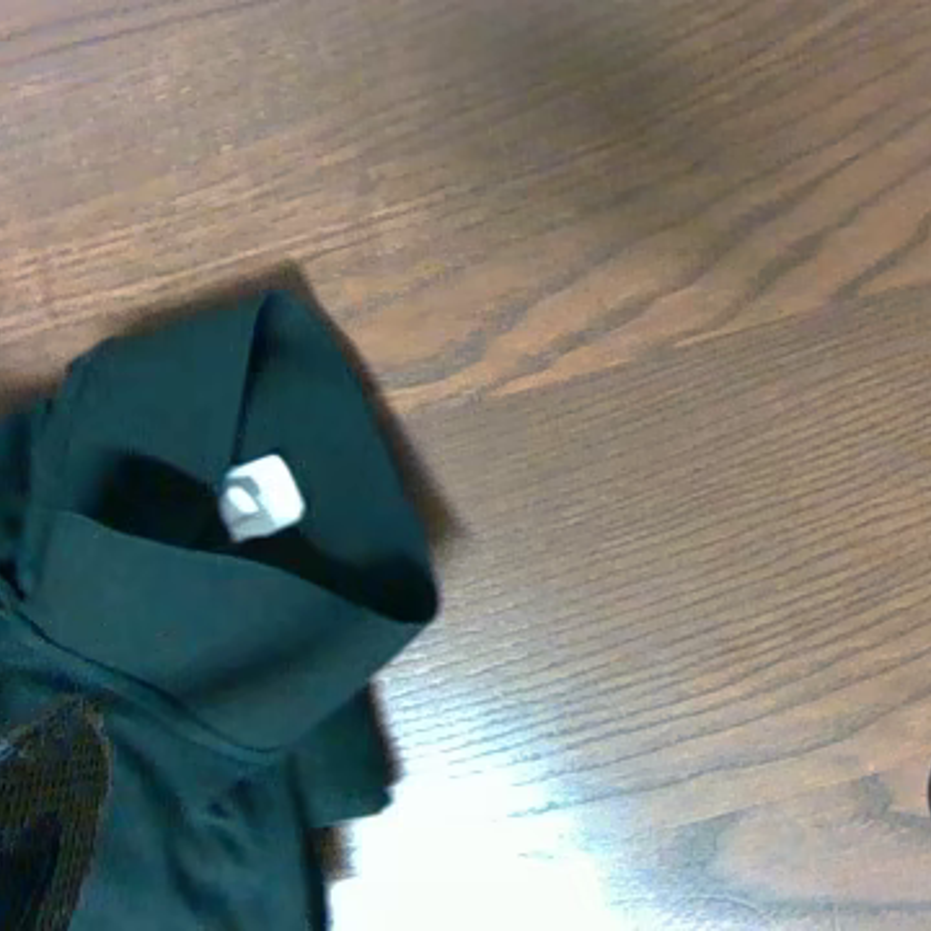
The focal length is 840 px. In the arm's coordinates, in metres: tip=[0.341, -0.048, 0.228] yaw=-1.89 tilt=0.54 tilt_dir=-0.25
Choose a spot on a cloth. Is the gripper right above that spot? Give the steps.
Cloth: pixel (37, 552)
Where the gripper would land: (546, 619)
Offset right in the image ≈ -0.180 m
Offset up in the image ≈ 0.025 m
Image right, in the arm's axes = (cos(yaw), sin(yaw)) = (cos(-1.89), sin(-1.89)) = (-0.314, -0.949)
Image up, in the arm's axes = (-sin(yaw), cos(yaw)) = (0.949, -0.314)
Move = offset right * image right + offset up * image up = -0.180 * (-0.314, -0.949) + 0.025 * (0.949, -0.314) = (0.080, 0.163) m
Target = tip + move = (0.341, -0.048) + (0.080, 0.163) = (0.421, 0.115) m
Length of the move = sqrt(0.080^2 + 0.163^2) = 0.182 m
Lined up (within 0.02 m)? 0.182 >= 0.02, so no
